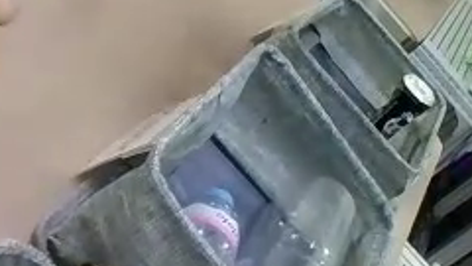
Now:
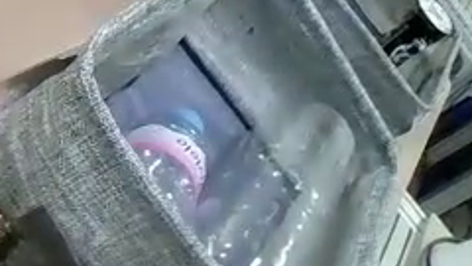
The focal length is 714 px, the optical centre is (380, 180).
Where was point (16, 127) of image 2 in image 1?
[100, 212]
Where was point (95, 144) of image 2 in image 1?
[165, 222]
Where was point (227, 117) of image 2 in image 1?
[251, 193]
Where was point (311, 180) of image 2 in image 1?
[322, 239]
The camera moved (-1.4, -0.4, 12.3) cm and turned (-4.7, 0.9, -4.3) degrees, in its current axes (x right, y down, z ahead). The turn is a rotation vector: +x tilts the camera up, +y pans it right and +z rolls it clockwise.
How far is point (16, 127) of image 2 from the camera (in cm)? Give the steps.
Same point in image 1: (100, 212)
Lens distortion: too large to triangulate
Estimated depth ≈ 30.3 cm
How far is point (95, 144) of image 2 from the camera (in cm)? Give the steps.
Same point in image 1: (165, 222)
Lens distortion: too large to triangulate
Estimated depth ≈ 28.9 cm
